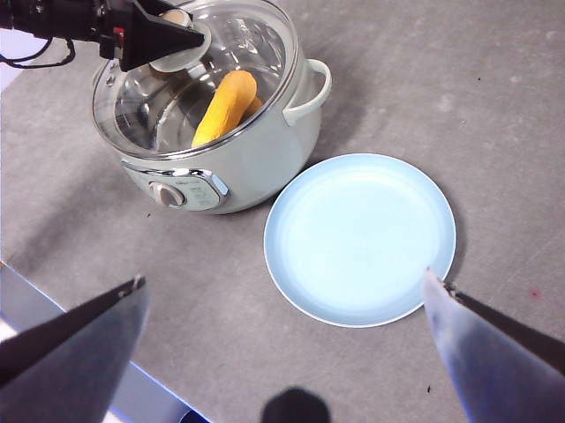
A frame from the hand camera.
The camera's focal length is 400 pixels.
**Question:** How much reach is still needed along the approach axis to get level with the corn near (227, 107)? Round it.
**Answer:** 35cm

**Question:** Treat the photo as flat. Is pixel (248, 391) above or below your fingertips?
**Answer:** below

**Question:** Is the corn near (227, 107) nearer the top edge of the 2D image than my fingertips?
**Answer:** yes

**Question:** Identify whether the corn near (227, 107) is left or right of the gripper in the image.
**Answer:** left

